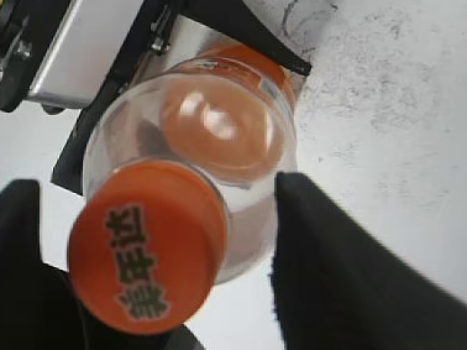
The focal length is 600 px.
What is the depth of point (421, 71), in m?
0.319
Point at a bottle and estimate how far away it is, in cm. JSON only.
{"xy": [187, 152], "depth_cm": 14.6}
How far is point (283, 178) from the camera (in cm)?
11.5
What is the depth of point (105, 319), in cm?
10.8
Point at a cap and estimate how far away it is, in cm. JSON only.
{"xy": [148, 239], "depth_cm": 10.6}
